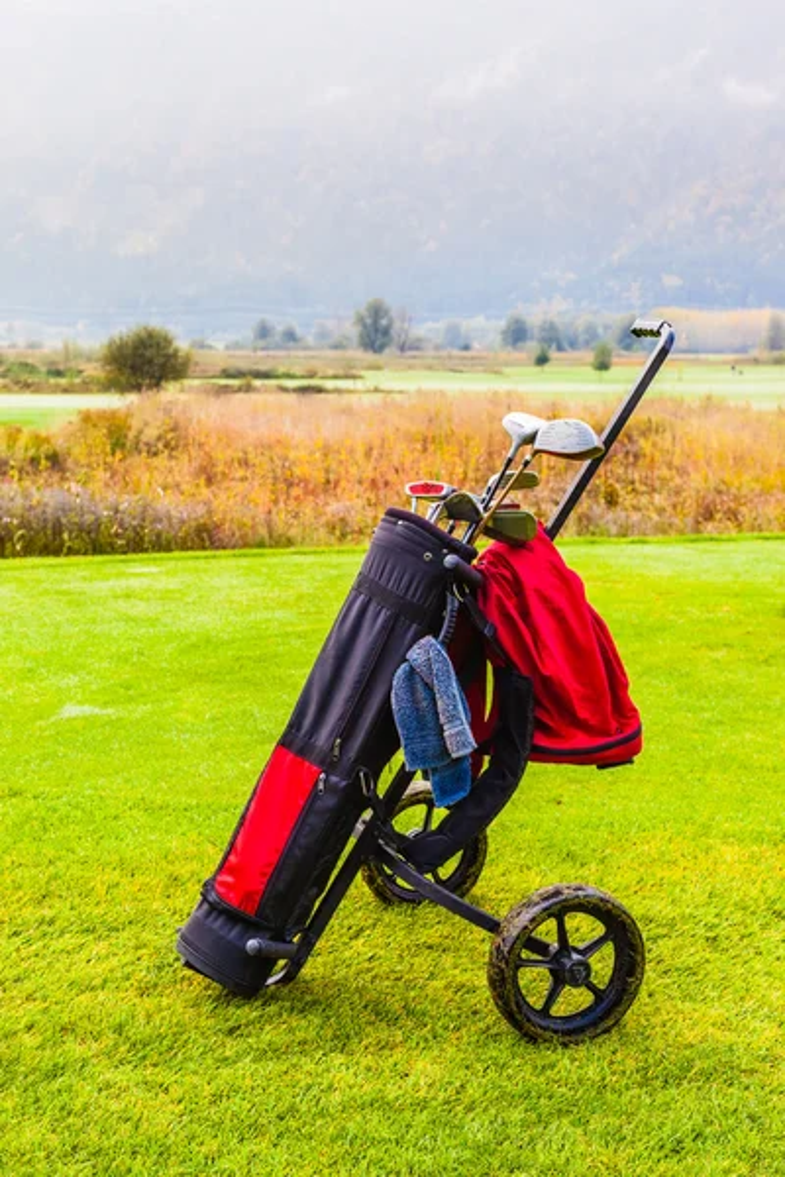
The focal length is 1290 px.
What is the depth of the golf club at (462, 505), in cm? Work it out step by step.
Opposite edges: (443, 511), (481, 511)
Actual span ≈ 8.3 cm
Apparent span = 481 - 443 = 38 px
Distance = focal length · actual span / apparent span = 1290 · 8.3 / 38 = 281.8 cm
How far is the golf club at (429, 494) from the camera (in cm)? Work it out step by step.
Opposite edges: (410, 503), (455, 489)
Actual span ≈ 10.0 cm
Apparent span = √((455 - 410)² + (503 - 489)²) = 47 px
Distance = focal length · actual span / apparent span = 1290 · 10.0 / 47 = 274.5 cm
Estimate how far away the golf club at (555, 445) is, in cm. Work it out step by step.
Opposite edges: (469, 537), (602, 447)
Actual span ≈ 33.0 cm
Apparent span = √((602 - 469)² + (537 - 447)²) = 161 px
Distance = focal length · actual span / apparent span = 1290 · 33.0 / 161 = 264.4 cm
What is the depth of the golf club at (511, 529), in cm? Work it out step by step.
Opposite edges: (484, 527), (537, 527)
Actual span ≈ 11.2 cm
Apparent span = 537 - 484 = 53 px
Distance = focal length · actual span / apparent span = 1290 · 11.2 / 53 = 272.6 cm
